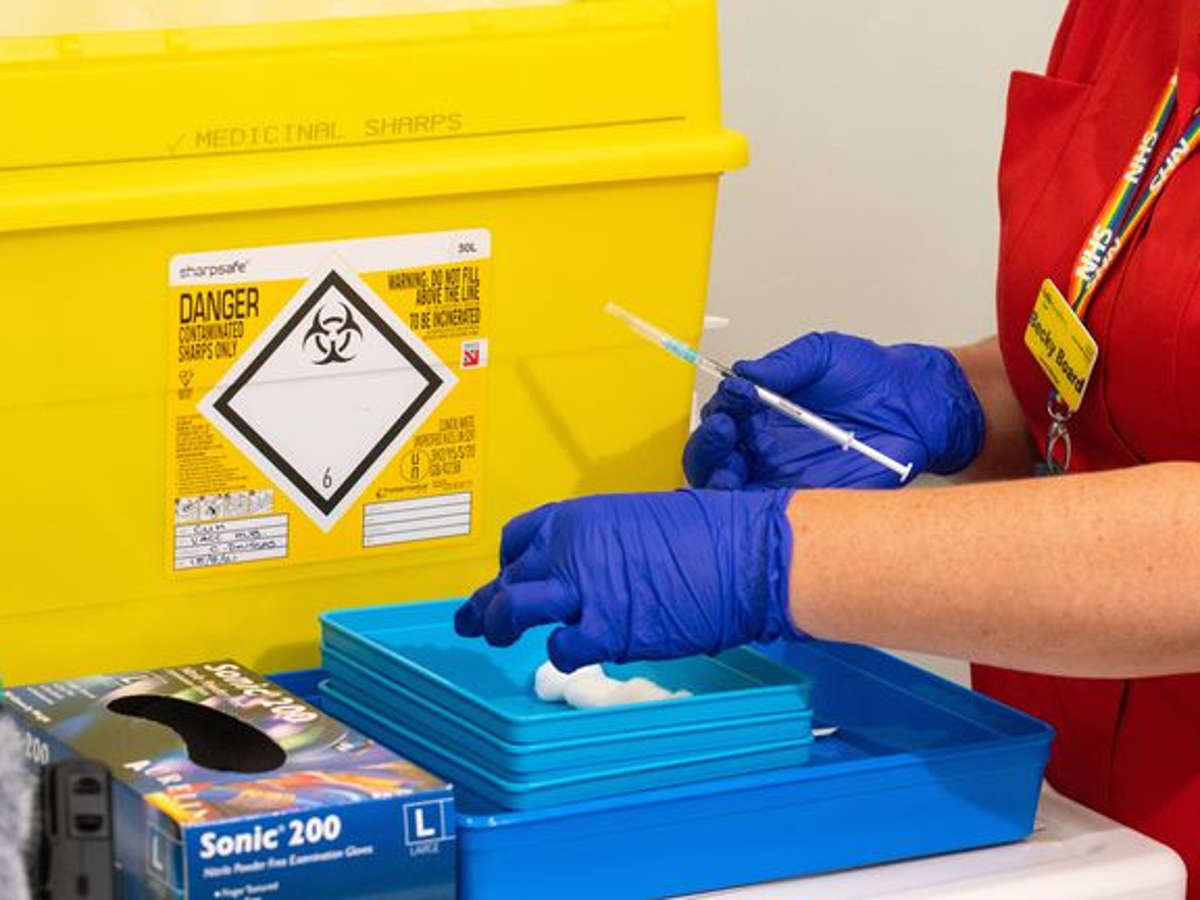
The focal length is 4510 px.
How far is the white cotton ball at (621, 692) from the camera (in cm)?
223.6
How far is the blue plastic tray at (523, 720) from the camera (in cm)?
226.4
